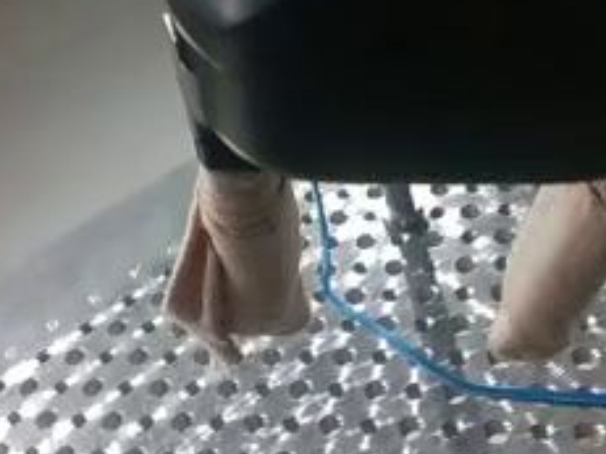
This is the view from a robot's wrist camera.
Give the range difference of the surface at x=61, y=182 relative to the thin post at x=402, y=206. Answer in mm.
The surface at x=61, y=182 is 1215 mm farther back.

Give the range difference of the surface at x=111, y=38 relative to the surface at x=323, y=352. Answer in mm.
The surface at x=111, y=38 is 1563 mm farther back.

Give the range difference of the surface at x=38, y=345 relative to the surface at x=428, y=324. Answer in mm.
The surface at x=38, y=345 is 47 mm farther back.

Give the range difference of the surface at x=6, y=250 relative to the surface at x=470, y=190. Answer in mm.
The surface at x=6, y=250 is 1120 mm farther back.

